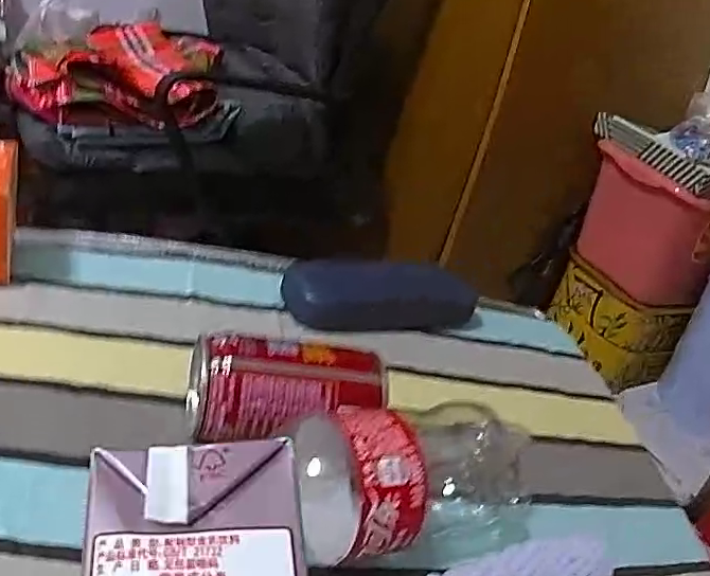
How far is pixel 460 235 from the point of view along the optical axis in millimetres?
1000

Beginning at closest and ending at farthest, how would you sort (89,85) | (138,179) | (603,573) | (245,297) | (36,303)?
(603,573), (36,303), (245,297), (89,85), (138,179)

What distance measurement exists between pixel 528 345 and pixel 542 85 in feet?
1.883

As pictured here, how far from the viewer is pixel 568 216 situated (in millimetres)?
1092

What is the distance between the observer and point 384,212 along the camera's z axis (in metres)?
1.084

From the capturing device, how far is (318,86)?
89.4 cm

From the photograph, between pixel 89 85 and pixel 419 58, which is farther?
pixel 419 58

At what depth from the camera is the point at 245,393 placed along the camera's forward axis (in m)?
0.269

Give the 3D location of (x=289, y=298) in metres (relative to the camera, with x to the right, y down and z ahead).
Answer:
(-0.041, 0.006, 0.413)

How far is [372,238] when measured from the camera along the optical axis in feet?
3.601

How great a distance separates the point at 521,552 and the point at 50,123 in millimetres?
754

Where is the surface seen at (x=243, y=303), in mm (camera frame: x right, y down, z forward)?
(-71, 10, 414)

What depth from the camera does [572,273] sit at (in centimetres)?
108.6

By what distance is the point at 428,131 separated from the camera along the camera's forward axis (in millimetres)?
999

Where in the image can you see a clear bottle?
(397, 485)

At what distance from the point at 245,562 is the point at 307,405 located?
0.579 ft

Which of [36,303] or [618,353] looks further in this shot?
[618,353]

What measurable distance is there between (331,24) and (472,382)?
60.8 cm
